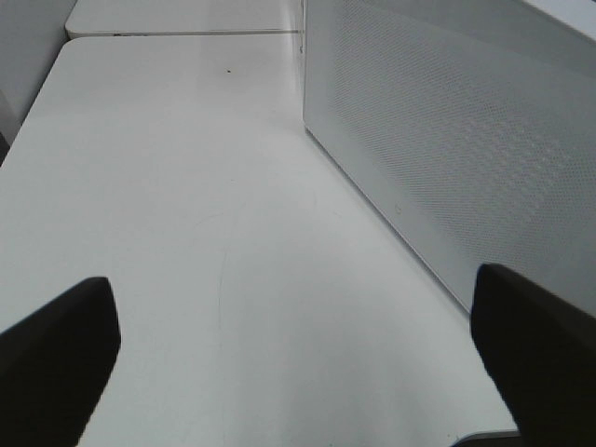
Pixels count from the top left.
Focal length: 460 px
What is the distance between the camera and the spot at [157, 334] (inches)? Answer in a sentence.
The depth is 15.5 inches.
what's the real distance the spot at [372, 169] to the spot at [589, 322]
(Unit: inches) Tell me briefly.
approx 14.7 inches
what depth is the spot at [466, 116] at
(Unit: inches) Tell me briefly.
12.6 inches from the camera.
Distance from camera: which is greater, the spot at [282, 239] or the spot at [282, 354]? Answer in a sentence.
I'd go with the spot at [282, 239].
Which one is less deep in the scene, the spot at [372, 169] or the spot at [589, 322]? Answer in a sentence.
The closer one is the spot at [589, 322].
